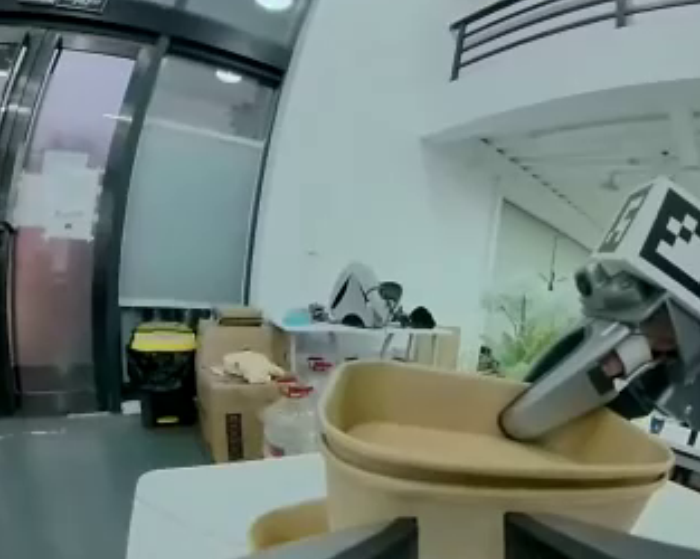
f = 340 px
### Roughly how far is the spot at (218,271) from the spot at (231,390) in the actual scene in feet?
3.9 feet

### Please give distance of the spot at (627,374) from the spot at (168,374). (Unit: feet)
7.3 feet

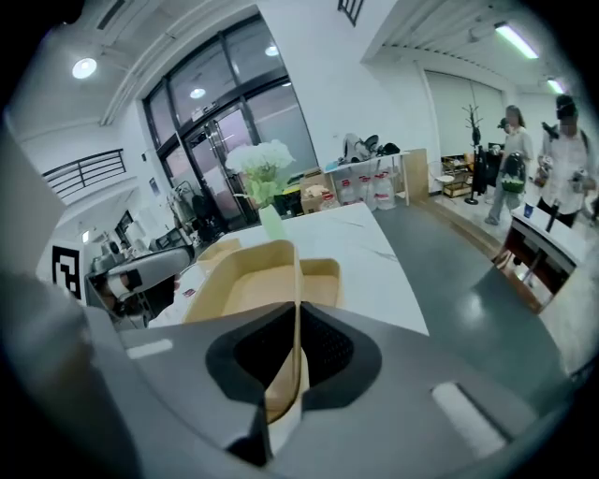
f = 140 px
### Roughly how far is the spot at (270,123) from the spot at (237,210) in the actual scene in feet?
6.4 feet

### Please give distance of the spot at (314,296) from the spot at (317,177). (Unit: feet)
6.8 feet

